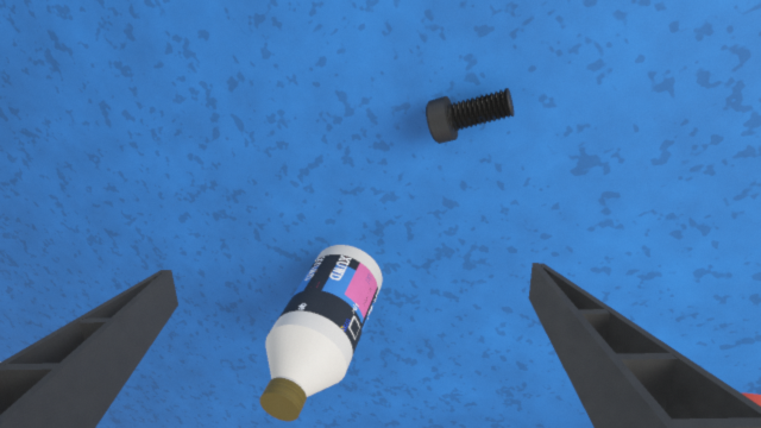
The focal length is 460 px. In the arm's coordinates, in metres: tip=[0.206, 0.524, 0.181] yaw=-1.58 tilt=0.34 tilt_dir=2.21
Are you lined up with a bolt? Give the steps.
Bolt: pixel (465, 113)
Where the gripper would land: (453, 78)
Gap right in the image ≈ 0.012 m
Gap up in the image ≈ -0.016 m
Image right, in the arm's axes = (cos(yaw), sin(yaw)) = (cos(-1.58), sin(-1.58)) = (-0.009, -1.000)
Image up, in the arm's axes = (-sin(yaw), cos(yaw)) = (1.000, -0.009)
Move = gap right · image right + gap up · image up = 0.012 · (-0.009, -1.000) + (-0.016) · (1.000, -0.009) = (-0.016, -0.012) m
New position = tip + move = (0.206, 0.524) + (-0.016, -0.012) = (0.190, 0.512) m
Length of the move = √((-0.016)² + (-0.012)²) = 0.02000 m
Lined up (within 0.02 m)? 0.02000 ≥ 0.02, so no
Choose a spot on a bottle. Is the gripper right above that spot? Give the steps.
Bottle: pixel (319, 328)
Where the gripper would land: (453, 78)
Gap right in the image ≈ -0.076 m
Gap up in the image ≈ -0.161 m
Image right, in the arm's axes = (cos(yaw), sin(yaw)) = (cos(-1.58), sin(-1.58)) = (-0.009, -1.000)
Image up, in the arm's axes = (-sin(yaw), cos(yaw)) = (1.000, -0.009)
Move = gap right · image right + gap up · image up = -0.076 · (-0.009, -1.000) + (-0.161) · (1.000, -0.009) = (-0.160, 0.077) m
New position = tip + move = (0.206, 0.524) + (-0.160, 0.077) = (0.046, 0.601) m
Length of the move = √((-0.160)² + 0.077²) = 0.178 m
Lined up (within 0.02 m)? 0.178 ≥ 0.02, so no
